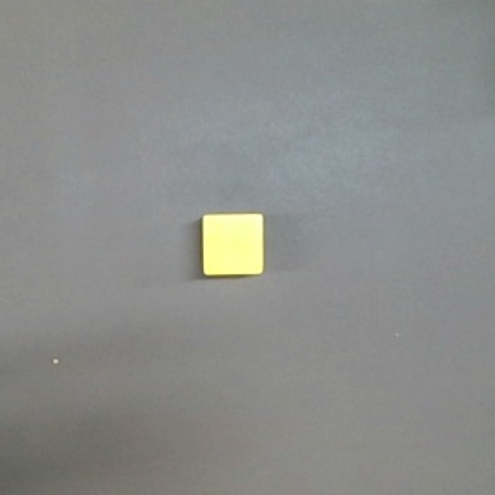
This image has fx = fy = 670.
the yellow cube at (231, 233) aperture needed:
5.0 centimeters
